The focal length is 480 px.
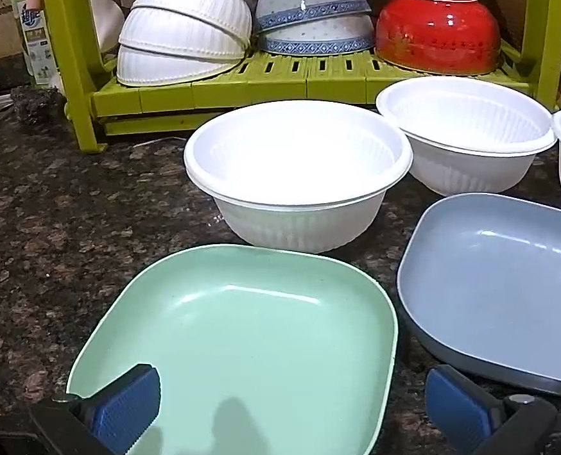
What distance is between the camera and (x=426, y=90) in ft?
1.14

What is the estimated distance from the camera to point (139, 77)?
0.39 meters

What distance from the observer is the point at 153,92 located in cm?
39.1

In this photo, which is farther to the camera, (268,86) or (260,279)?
(268,86)

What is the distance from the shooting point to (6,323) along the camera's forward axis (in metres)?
0.25

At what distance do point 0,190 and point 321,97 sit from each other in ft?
0.99

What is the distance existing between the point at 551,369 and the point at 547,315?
3.7 cm

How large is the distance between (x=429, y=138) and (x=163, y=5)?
0.25 m

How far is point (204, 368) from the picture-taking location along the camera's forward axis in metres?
0.21

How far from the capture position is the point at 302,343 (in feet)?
0.73

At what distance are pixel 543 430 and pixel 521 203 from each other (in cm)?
22.2

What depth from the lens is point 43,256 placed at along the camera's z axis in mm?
302

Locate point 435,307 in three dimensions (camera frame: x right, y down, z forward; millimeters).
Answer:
(80, 41, 235)

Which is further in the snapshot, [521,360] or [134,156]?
[134,156]

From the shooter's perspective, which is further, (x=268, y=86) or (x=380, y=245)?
(x=268, y=86)

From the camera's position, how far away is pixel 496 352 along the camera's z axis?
0.688ft

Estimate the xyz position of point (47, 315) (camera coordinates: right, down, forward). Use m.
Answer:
(-0.138, 0.050, 0.256)

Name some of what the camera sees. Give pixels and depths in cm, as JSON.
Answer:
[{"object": "blue plate", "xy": [517, 284], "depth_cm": 24.4}, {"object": "green plate", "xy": [253, 355], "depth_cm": 21.9}, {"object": "green dish rack", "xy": [311, 66], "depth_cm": 40.9}]
